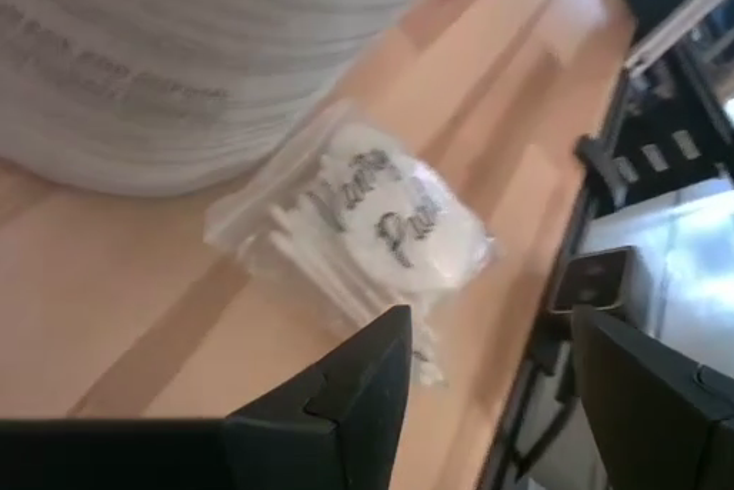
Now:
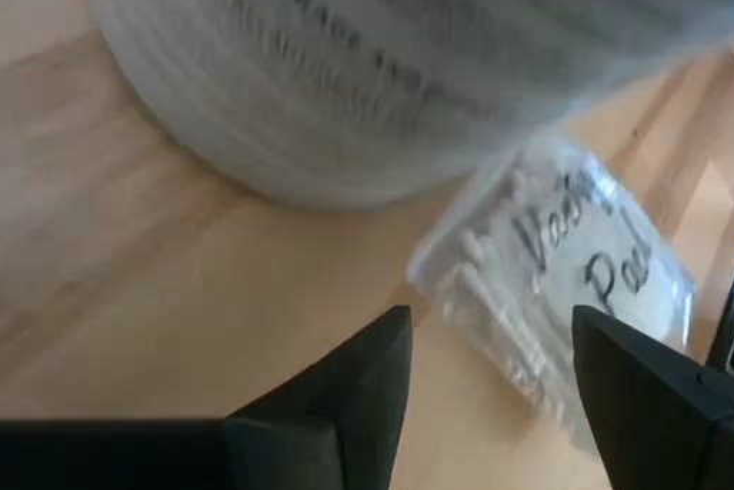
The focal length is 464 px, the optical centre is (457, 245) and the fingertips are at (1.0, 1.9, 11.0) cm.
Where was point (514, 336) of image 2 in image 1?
[323, 285]
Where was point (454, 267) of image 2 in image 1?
[259, 233]
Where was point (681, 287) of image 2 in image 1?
[476, 238]
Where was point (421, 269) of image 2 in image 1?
[221, 234]
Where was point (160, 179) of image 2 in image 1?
out of view
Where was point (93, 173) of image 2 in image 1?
out of view
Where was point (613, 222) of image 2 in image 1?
[402, 187]
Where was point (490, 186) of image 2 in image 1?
[294, 168]
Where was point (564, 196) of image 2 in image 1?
[357, 170]
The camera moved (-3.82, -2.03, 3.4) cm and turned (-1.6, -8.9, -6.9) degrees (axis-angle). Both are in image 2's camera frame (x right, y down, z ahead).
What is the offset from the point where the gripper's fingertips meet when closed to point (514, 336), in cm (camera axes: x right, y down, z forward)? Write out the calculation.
Same point in image 1: (323, 285)
Lens distortion: small
With the camera's turn undone = (323, 285) rotated by (1.6, 8.9, 6.9) degrees = (395, 259)
Parallax in x = 395 - 514 = -119 px
Pixels from centre = 395 - 457 = -62 px
Depth = (focal length * move right - pixels from centre * move ahead) / parallax = (464 * (-3.82) - (-62) * 3.4) / (-119) = (-1772.48 - (-210.8)) / (-119) = -1561.68 / (-119) = 13.1 cm
Right of the camera = (x - centre x) * depth / focal length = (514 - 457) * 13.1 / 464 = 1.6 cm
Down from the camera = (y - centre y) * depth / focal length = (336 - 245) * 13.1 / 464 = 2.6 cm
Offset = (right, down, depth) - fingertips = (1.6, 2.6, 13.1) - (1.0, 1.9, 11.0) = (0.6, 0.7, 2.1) cm
Between the fingers? no
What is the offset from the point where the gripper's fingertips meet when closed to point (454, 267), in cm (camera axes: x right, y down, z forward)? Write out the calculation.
Same point in image 1: (259, 233)
Lens distortion: small
With the camera's turn undone = (259, 233) rotated by (1.6, 8.9, 6.9) degrees = (343, 203)
Parallax in x = 343 - 454 = -111 px
Pixels from centre = 343 - 457 = -114 px
Depth = (focal length * move right - pixels from centre * move ahead) / parallax = (464 * (-3.82) - (-114) * 3.4) / (-111) = (-1772.48 - (-387.6)) / (-111) = -1384.88 / (-111) = 12.5 cm
Right of the camera = (x - centre x) * depth / focal length = (454 - 457) * 12.5 / 464 = -0.1 cm
Down from the camera = (y - centre y) * depth / focal length = (267 - 245) * 12.5 / 464 = 0.6 cm
Offset = (right, down, depth) - fingertips = (-0.1, 0.6, 12.5) - (1.0, 1.9, 11.0) = (-1.1, -1.3, 1.5) cm
Between the fingers? no
